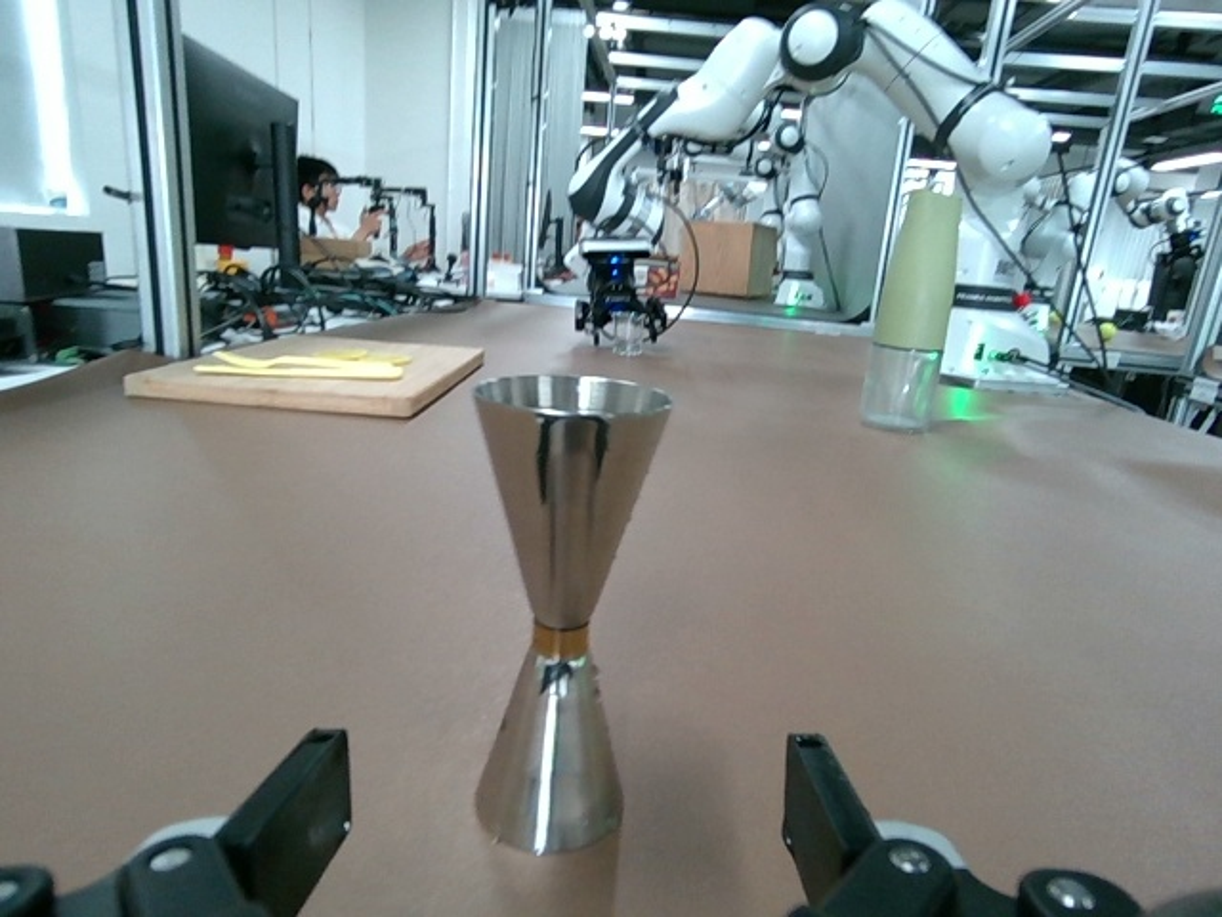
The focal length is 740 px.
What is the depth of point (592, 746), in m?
0.199
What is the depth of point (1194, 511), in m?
0.551
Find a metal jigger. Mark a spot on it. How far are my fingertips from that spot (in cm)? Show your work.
Where the fingertips would meet: pixel (571, 746), depth: about 16.4 cm
Metal jigger: pixel (569, 440), depth: about 15.7 cm
Forward = object depth - fingertip depth = 15.7 - 16.4 = -0.7 cm
Right of the fingertips: about 0.0 cm
Down from the fingertips: about -6.8 cm
Total distance = sqrt(forward^2 + right^2 + down^2) = sqrt((-0.7)^2 + 0.0^2 + (-6.8)^2) = 6.8 cm
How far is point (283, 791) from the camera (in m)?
0.124
